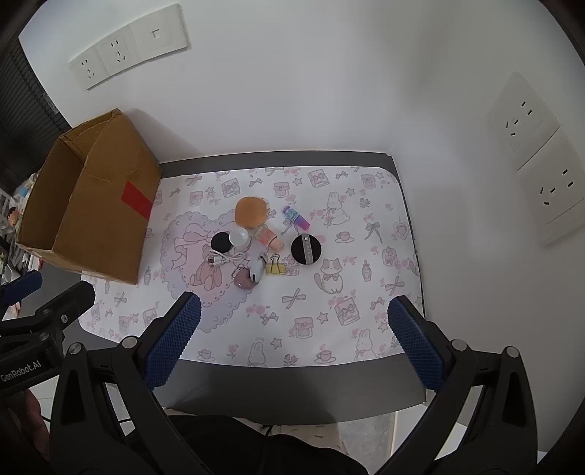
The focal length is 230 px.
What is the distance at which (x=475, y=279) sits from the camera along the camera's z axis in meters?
0.23

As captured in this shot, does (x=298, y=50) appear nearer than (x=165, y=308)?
Yes

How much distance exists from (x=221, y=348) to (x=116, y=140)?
409mm

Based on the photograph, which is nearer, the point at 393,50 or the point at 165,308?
the point at 393,50

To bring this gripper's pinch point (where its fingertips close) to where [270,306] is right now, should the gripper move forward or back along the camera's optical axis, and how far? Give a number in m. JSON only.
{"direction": "forward", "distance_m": 0.228}

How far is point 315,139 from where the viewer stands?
0.46 m

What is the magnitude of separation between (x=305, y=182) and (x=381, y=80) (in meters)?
0.25

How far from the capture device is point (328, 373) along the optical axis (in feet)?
1.03

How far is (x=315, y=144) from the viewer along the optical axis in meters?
0.47

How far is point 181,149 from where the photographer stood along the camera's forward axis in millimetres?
449

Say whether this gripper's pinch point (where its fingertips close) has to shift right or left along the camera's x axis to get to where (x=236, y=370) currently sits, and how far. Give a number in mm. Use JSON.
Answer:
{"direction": "left", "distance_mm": 98}

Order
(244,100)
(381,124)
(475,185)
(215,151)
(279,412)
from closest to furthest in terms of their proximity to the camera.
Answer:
(475,185) → (279,412) → (244,100) → (381,124) → (215,151)

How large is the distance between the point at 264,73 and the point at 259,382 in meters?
0.50

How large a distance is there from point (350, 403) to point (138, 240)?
502 millimetres

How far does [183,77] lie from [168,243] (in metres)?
0.31

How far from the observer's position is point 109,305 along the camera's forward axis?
346 mm

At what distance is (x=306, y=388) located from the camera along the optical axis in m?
0.30

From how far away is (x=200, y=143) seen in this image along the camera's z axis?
0.44 metres

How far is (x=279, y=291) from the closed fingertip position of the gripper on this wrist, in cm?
24.8

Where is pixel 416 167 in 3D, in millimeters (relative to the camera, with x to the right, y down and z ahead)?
(232, -120, 368)

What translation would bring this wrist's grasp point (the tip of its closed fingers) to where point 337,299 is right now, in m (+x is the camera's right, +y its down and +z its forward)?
(0.071, 0.079, 0.231)

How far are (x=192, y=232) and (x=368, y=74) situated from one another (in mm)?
430

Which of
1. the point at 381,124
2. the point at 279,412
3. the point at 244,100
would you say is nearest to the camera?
the point at 279,412

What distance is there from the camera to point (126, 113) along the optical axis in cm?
31.4

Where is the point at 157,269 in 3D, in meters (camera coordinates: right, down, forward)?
(-0.266, 0.076, 0.380)

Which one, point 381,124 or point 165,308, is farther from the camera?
point 381,124

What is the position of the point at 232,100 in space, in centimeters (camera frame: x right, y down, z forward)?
(-10.9, -23.3, 34.4)
